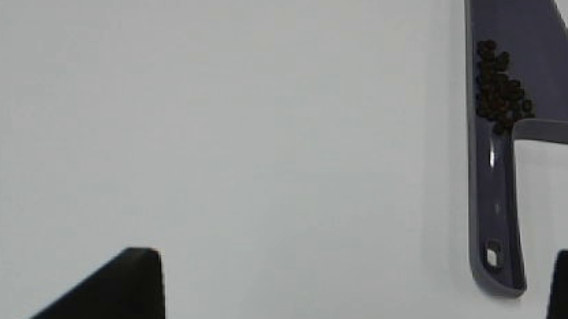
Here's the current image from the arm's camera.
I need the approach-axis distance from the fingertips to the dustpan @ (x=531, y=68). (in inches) 16 inches
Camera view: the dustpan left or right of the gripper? right
